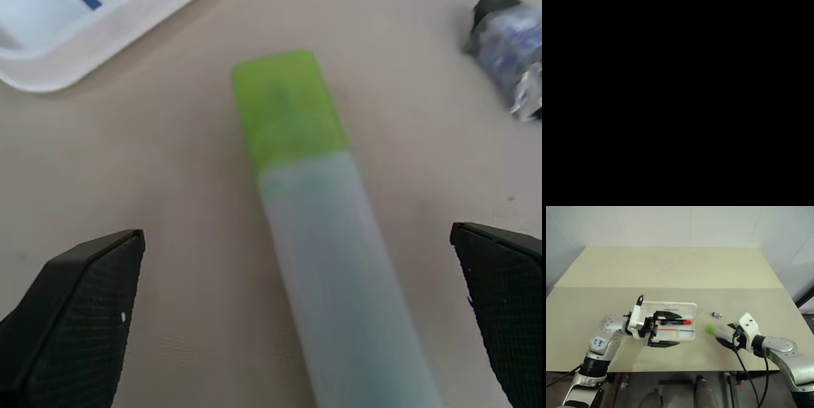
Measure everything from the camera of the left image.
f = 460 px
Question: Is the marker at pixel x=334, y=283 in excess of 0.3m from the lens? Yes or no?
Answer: No.

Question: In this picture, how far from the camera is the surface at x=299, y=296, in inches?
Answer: 4.2in.

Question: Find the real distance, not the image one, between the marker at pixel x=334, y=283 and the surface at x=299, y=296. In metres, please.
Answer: Just about 0.009m.

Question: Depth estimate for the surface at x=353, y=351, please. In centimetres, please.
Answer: Estimated at 9.9cm.

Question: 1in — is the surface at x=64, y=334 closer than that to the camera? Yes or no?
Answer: No.

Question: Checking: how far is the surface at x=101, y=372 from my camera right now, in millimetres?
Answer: 73mm from the camera.

